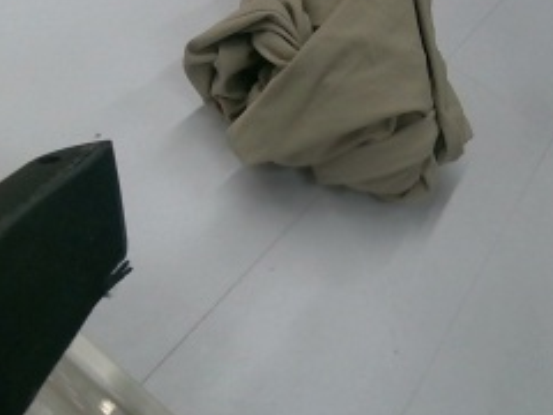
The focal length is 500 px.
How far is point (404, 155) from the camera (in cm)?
22.9
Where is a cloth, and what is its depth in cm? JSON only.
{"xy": [339, 65], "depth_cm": 21.4}
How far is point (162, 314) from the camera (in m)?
0.211
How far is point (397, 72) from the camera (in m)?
0.220
